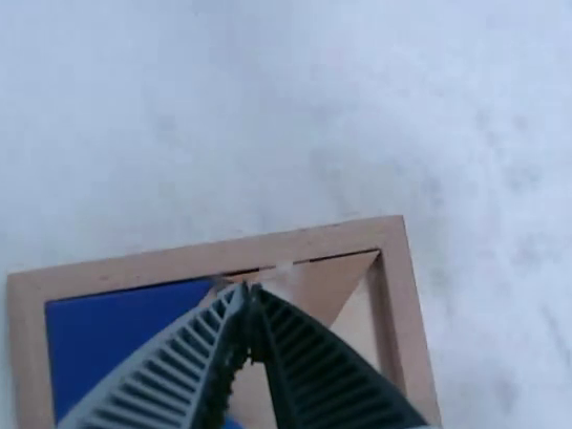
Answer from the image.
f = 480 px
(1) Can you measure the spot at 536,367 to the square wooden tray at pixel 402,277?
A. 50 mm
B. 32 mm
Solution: A
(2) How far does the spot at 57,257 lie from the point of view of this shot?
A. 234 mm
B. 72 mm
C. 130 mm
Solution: C
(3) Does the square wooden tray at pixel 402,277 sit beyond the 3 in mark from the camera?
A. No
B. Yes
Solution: B
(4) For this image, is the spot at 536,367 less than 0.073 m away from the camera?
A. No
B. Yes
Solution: A
